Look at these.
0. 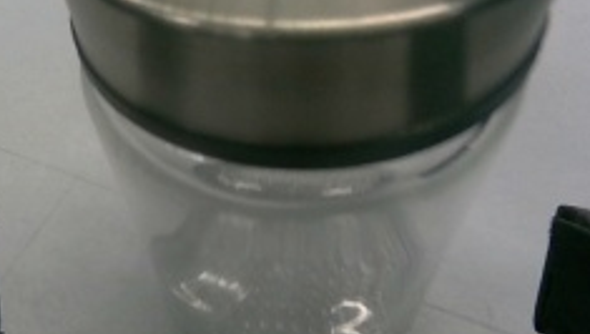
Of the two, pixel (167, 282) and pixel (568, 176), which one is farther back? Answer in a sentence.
Given pixel (167, 282) and pixel (568, 176), the farther one from the lens is pixel (568, 176).
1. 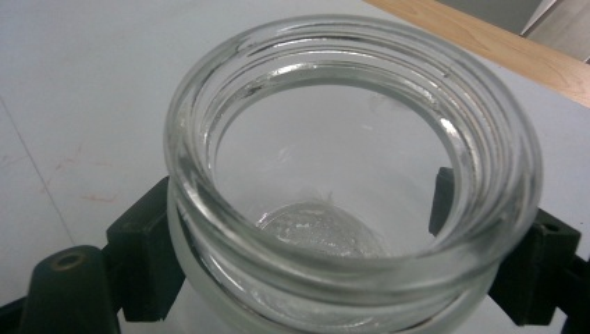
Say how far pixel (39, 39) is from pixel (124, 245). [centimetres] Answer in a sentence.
Measured point to point, pixel (39, 39) and pixel (124, 245) are 26.5 cm apart.
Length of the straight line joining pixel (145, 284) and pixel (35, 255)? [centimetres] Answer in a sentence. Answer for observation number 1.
The actual distance between pixel (145, 284) and pixel (35, 255) is close to 11.4 cm.
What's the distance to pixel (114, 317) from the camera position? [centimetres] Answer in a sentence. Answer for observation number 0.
Relative to the camera, pixel (114, 317) sits at a depth of 14.5 cm.
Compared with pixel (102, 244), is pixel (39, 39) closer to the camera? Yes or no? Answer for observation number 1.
no
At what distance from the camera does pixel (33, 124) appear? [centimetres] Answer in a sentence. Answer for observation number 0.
Pixel (33, 124) sits 18.8 cm from the camera.
